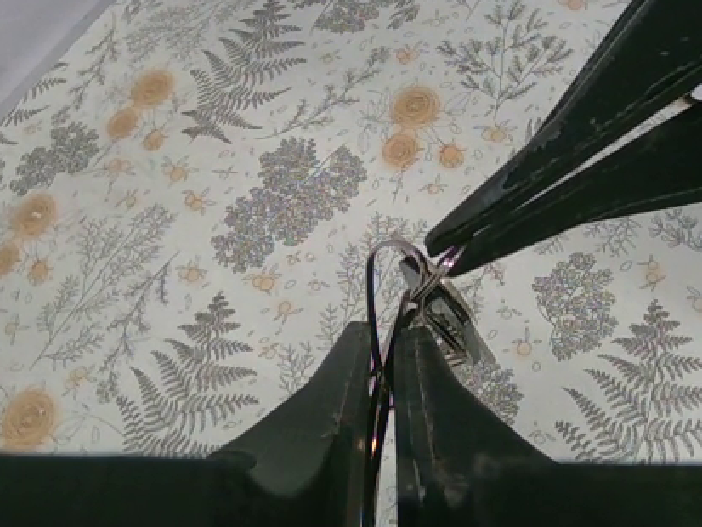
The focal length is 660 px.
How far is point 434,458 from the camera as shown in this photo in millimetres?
74

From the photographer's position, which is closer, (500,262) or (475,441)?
(475,441)

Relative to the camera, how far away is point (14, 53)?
2.077 ft

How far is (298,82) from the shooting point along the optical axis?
55.2 centimetres

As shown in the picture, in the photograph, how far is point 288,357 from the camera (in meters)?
0.455

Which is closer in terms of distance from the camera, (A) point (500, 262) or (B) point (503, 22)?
(A) point (500, 262)

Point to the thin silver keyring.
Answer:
(393, 260)

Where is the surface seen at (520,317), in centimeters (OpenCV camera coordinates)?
(11.1, 3.5, 42.7)

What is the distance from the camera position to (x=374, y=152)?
506 mm

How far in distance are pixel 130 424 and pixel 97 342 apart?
7.1 centimetres

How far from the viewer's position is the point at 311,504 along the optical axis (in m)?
0.043

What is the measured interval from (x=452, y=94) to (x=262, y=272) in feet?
0.658

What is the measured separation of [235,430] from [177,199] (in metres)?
0.194

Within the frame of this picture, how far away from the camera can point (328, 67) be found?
0.550 meters

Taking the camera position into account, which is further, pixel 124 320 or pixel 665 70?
pixel 124 320

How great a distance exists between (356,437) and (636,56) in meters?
0.070

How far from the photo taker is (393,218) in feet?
1.571

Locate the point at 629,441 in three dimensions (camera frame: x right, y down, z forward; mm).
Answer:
(165, 106, 381)
